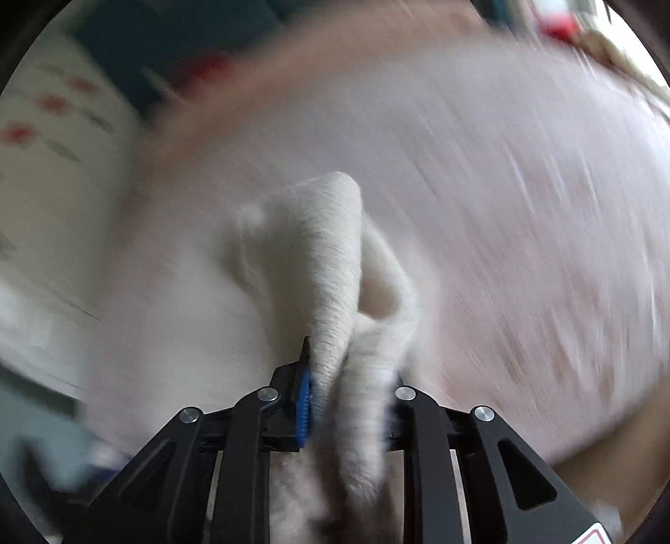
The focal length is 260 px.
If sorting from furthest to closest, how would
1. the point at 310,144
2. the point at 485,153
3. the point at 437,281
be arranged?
the point at 310,144 > the point at 485,153 > the point at 437,281

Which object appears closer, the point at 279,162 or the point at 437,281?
the point at 437,281

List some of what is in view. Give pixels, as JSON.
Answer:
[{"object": "garment", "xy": [335, 268]}]

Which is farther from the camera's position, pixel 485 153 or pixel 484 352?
pixel 485 153

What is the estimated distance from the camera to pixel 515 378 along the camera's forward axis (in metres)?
0.14

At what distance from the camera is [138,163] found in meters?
1.44

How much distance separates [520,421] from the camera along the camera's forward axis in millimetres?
128

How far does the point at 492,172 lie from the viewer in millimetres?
248

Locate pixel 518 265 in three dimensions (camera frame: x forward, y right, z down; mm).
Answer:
(185, 158, -13)

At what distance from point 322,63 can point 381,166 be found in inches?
31.38

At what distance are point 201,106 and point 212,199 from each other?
94.9cm

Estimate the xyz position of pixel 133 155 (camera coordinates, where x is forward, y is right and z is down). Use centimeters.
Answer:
(138.9, -159.7, -99.2)

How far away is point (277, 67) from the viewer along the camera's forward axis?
28.80 inches

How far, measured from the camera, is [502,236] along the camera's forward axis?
20.6cm

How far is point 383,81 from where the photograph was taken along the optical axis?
0.56 metres

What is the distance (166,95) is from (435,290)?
7.056ft

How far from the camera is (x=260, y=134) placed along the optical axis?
67.9cm

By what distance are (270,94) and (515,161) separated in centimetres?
91.0
